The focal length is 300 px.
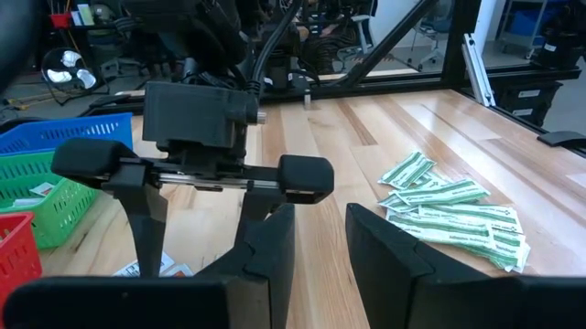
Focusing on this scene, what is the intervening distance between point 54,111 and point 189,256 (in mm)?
3905

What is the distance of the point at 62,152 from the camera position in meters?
0.200

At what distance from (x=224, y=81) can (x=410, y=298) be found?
0.191 meters

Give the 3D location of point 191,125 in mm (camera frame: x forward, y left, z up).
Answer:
(170, 59, 24)

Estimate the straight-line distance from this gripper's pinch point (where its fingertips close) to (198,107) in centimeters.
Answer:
10.4

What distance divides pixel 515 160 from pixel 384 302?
387 millimetres

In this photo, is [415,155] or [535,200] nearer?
[535,200]

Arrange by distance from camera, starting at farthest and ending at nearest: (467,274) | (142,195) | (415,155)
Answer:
1. (415,155)
2. (142,195)
3. (467,274)

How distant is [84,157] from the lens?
20.0cm

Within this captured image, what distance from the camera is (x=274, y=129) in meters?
0.485

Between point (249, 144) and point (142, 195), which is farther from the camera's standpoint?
point (249, 144)

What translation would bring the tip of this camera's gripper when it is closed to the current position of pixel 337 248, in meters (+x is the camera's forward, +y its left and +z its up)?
(0.149, -0.027, -0.052)

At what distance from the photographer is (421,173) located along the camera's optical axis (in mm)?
345

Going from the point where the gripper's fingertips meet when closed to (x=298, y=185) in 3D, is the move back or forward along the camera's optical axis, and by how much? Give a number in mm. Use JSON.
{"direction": "forward", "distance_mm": 90}

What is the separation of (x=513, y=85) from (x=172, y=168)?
68.6 centimetres

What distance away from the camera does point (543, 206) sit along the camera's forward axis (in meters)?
0.287

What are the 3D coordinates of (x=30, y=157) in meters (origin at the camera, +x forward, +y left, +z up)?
(0.330, 0.297, 0.011)

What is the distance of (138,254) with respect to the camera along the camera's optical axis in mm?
216

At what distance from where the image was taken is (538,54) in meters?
0.631

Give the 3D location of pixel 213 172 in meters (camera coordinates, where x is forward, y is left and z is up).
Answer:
(0.206, 0.056, -0.004)

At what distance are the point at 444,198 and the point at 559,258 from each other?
0.096 meters

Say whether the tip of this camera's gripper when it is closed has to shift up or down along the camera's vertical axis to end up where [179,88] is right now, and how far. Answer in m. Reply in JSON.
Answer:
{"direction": "up", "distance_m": 0.064}

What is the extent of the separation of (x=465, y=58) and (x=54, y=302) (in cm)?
66.5

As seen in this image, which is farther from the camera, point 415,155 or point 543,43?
point 543,43

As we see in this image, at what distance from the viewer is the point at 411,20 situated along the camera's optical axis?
0.529 m

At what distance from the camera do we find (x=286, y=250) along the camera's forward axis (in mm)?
77

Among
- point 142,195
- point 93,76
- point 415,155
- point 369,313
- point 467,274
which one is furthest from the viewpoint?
point 93,76
